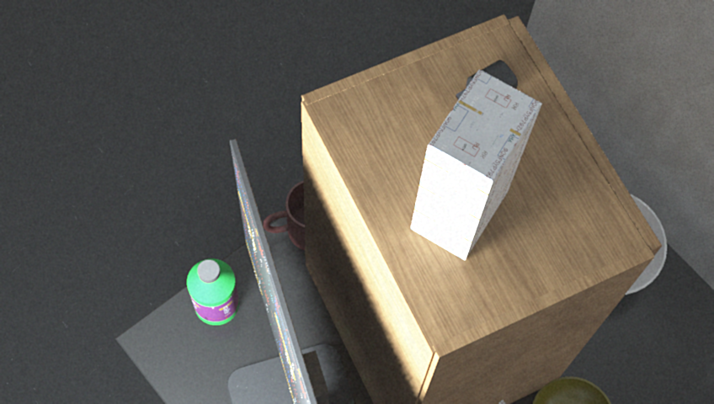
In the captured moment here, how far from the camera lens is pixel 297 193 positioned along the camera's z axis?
1.642 metres

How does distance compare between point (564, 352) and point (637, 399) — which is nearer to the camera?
point (564, 352)

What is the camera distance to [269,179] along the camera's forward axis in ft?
8.874

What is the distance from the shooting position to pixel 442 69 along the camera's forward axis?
122.5cm

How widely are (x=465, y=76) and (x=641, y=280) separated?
580mm

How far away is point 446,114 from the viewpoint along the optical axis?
120.3 centimetres

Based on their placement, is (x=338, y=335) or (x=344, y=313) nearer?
(x=344, y=313)

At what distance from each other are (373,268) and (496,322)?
0.160 meters

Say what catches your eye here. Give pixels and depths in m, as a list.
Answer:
- bottle (213,291): 1.525 m

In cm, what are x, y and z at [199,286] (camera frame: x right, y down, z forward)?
(-21.7, 11.7, 152.5)

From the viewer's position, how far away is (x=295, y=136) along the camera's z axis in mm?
2755

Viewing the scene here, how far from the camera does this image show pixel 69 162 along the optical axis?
8.874 ft

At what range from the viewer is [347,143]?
118.4 centimetres

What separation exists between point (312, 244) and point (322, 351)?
178 mm

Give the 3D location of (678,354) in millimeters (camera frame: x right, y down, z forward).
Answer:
(476, 226, 1632)

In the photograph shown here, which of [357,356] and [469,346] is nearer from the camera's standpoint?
[469,346]

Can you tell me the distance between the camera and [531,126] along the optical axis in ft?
3.346

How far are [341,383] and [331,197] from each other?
0.420 meters
